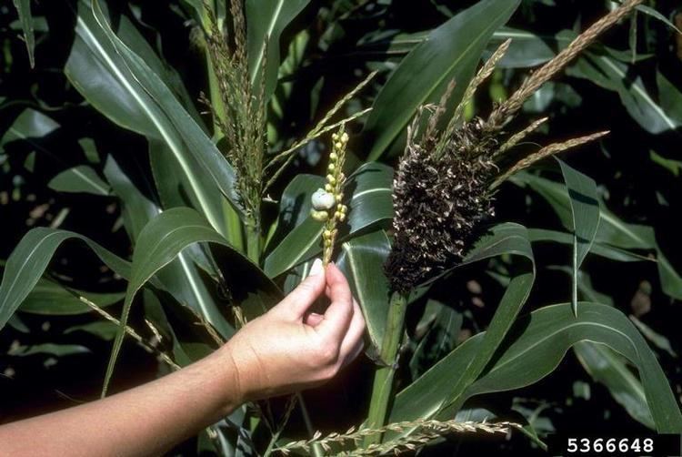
distance camera the diseased corn tassel at (x=438, y=206)
[m] -> Depth: 1.20 m.
I need the width of the diseased corn tassel at (x=438, y=206). [m] -> It's about 0.08 m across.
